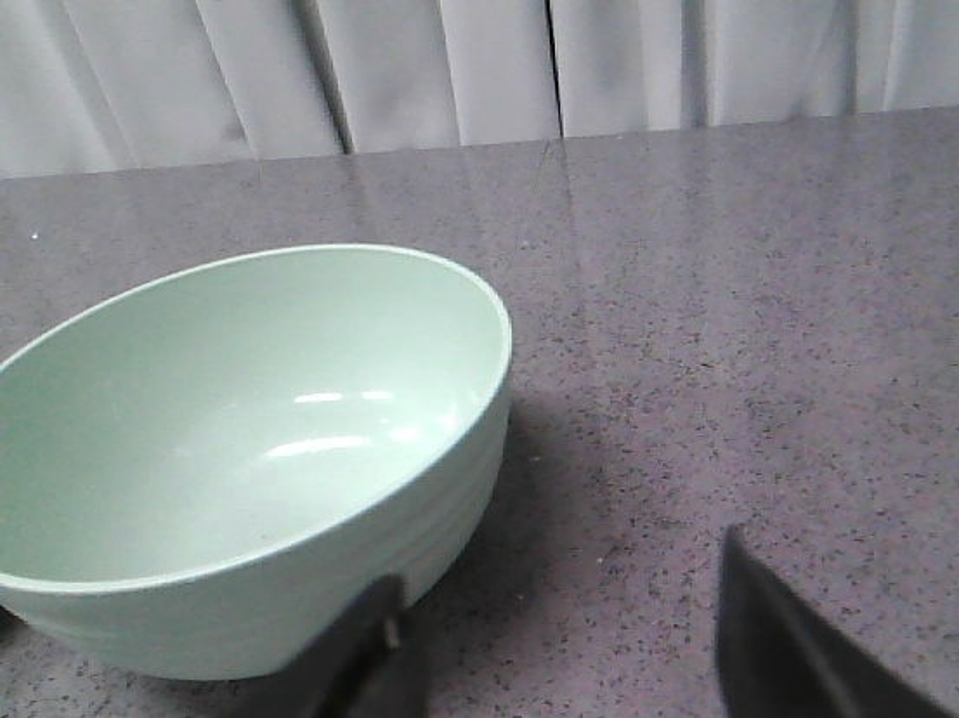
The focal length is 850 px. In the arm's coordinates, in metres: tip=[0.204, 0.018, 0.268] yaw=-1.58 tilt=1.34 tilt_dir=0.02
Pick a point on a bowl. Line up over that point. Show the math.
Bowl: at (264, 432)
Going straight down, the gripper lands: below the picture
Gap right in the picture ≈ -0.152 m
Gap up in the picture ≈ 0.235 m
Picture right, in the arm's axes = (cos(yaw), sin(yaw)) = (cos(-1.58), sin(-1.58)) = (-0.009, -1.000)
Picture up, in the arm's axes = (-sin(yaw), cos(yaw)) = (1.000, -0.009)
Move = gap right * picture right + gap up * picture up = -0.152 * (-0.009, -1.000) + 0.235 * (1.000, -0.009) = (0.236, 0.150) m
Target = tip + move = (0.204, 0.018) + (0.236, 0.150) = (0.440, 0.168) m
Distance to move = sqrt(0.236^2 + 0.150^2) = 0.280 m
Lined up to begin with (within 0.02 m)? 0.280 >= 0.02, so no
